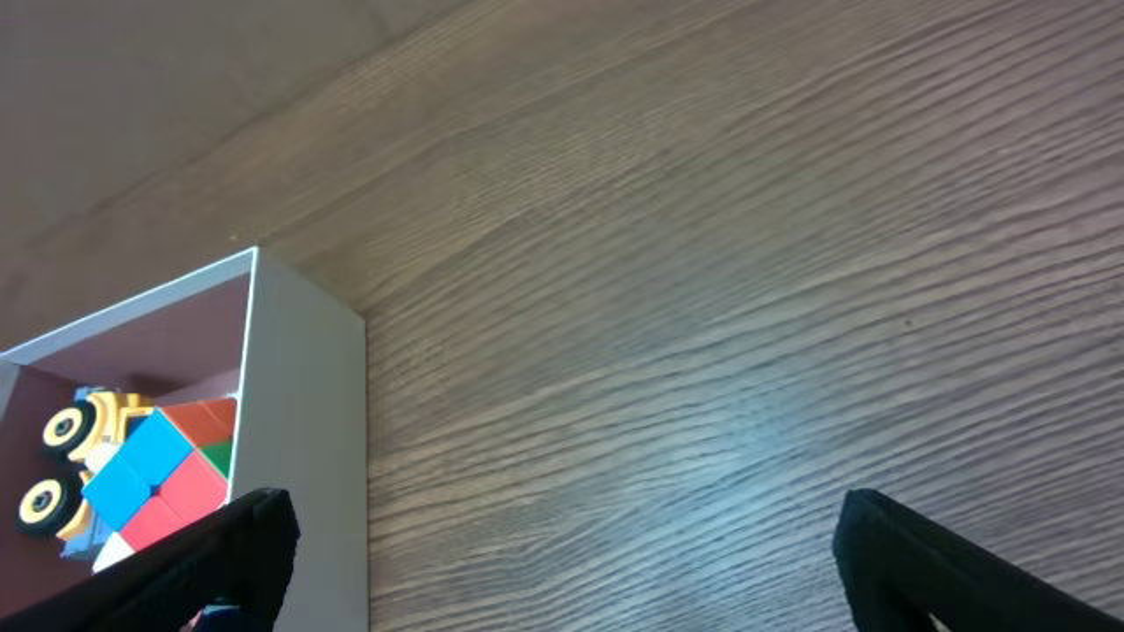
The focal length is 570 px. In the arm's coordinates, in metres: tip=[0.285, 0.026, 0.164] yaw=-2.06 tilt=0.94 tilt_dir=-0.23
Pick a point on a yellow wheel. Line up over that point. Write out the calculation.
Yellow wheel: at (53, 499)
Where the gripper would land: (691, 571)
Gap right in the image ≈ -0.327 m
Gap up in the image ≈ 0.032 m
Image right, in the arm's axes = (cos(yaw), sin(yaw)) = (cos(-2.06), sin(-2.06)) = (-0.470, -0.883)
Image up, in the arm's axes = (-sin(yaw), cos(yaw)) = (0.883, -0.470)
Move = gap right × image right + gap up × image up = -0.327 × (-0.470, -0.883) + 0.032 × (0.883, -0.470) = (0.182, 0.274) m
Goal = tip + move = (0.285, 0.026) + (0.182, 0.274) = (0.467, 0.300) m
Length of the move = √(0.182² + 0.274²) = 0.329 m
Already lined up (within 0.02 m)? 0.329 ≥ 0.02, so no
